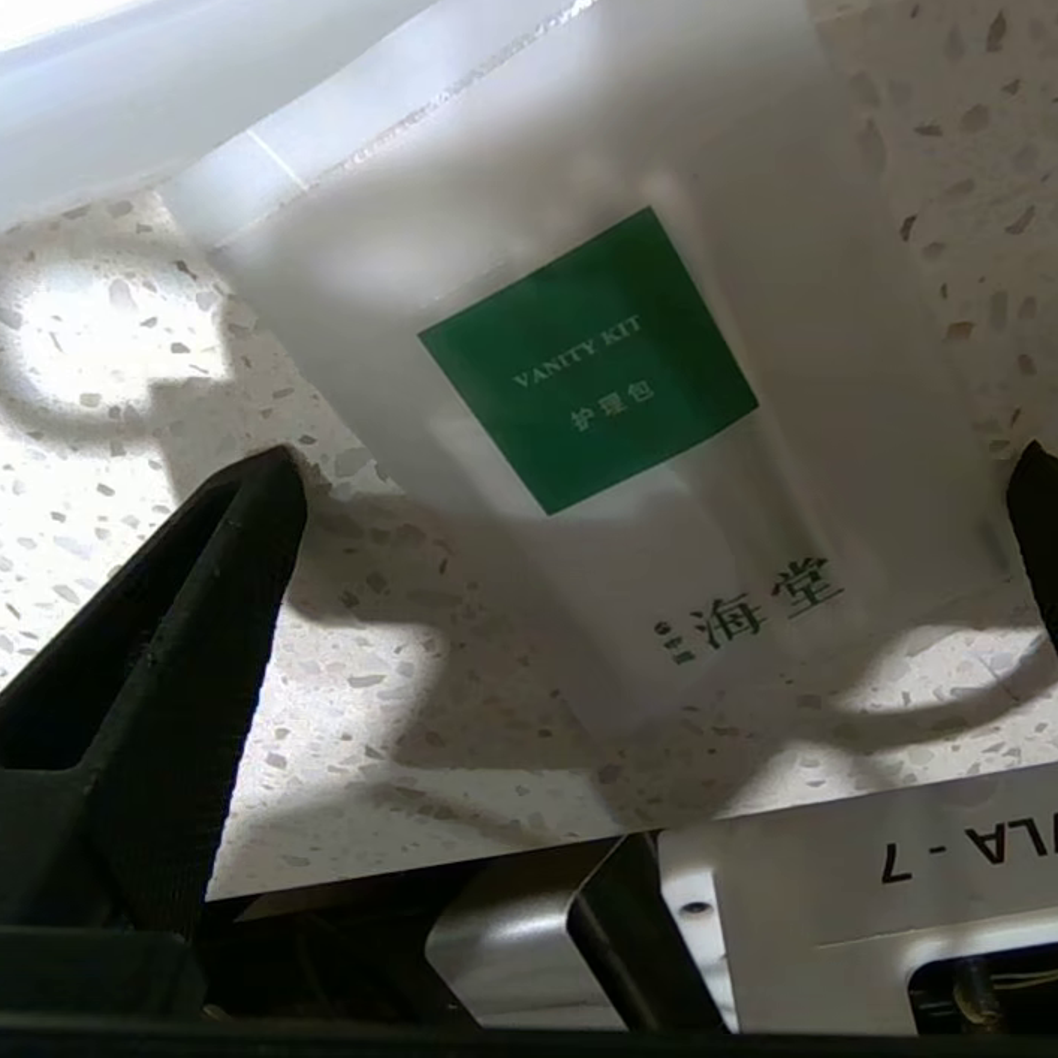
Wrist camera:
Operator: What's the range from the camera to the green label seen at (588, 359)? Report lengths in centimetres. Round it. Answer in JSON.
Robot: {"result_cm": 11}
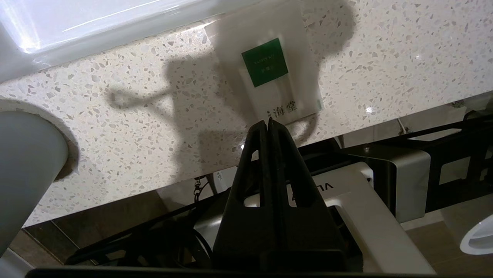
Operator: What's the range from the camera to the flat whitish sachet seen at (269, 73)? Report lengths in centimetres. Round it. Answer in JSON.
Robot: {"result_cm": 19}
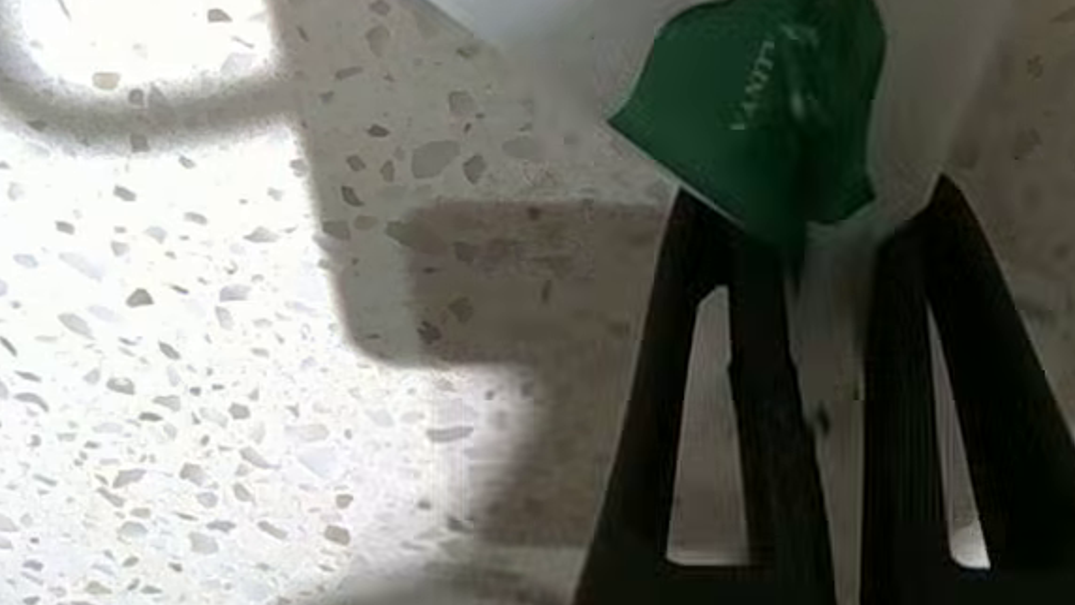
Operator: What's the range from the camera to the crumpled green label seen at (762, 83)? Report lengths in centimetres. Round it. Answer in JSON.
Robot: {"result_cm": 11}
